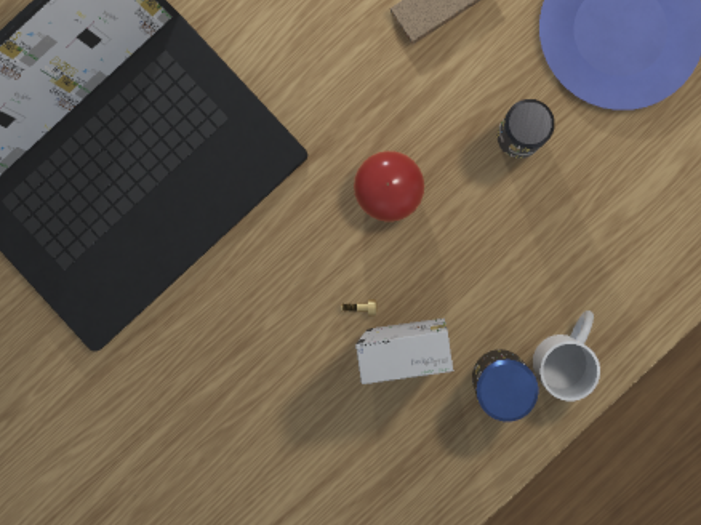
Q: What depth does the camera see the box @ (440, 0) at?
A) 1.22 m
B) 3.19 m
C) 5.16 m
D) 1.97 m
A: A)
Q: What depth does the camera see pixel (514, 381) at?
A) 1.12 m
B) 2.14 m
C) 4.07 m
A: A)
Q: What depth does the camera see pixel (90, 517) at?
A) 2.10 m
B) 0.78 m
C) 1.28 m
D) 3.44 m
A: C)
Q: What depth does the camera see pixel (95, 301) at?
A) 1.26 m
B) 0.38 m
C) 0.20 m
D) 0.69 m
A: A)
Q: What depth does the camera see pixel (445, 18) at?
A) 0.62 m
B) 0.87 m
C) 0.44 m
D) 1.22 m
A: D)
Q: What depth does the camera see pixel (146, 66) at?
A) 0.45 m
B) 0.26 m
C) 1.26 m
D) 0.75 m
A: C)
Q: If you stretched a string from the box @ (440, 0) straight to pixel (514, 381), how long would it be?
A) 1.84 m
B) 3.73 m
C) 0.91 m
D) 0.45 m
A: D)
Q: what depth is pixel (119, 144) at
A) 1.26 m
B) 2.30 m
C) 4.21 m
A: A)
